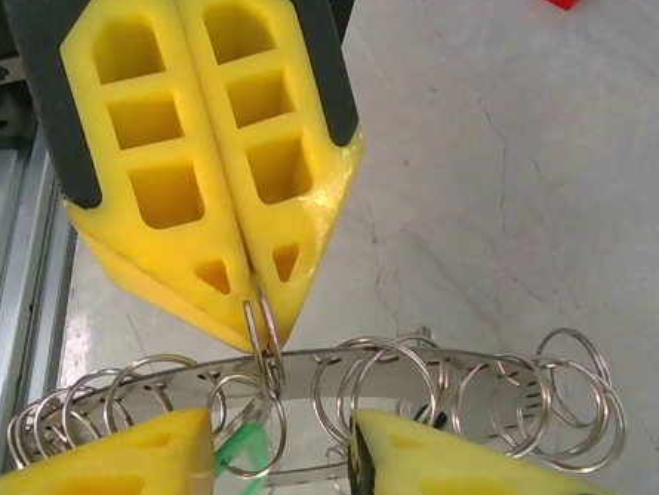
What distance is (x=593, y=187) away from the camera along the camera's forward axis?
325mm

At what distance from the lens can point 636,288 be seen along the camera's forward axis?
0.296m

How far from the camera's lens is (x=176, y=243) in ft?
0.300

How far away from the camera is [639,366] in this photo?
10.87 inches

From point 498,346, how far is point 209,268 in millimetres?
208

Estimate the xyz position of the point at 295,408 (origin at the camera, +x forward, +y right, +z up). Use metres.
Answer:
(0.251, -0.015, -0.068)

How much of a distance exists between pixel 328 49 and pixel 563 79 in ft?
1.019

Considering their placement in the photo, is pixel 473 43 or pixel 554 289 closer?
pixel 554 289

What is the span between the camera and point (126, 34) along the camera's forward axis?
90mm

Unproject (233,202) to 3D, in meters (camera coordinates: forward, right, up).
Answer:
(0.095, -0.016, 0.008)

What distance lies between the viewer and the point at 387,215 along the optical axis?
306 millimetres

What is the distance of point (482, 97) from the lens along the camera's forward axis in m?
0.353

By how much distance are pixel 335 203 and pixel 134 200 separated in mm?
33

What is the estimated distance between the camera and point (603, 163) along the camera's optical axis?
1.097ft

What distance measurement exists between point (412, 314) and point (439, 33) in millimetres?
200

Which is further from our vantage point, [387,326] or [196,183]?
[387,326]

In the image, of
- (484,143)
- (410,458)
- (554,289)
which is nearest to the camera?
(410,458)

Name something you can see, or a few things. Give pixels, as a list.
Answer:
- small split ring (270, 335)
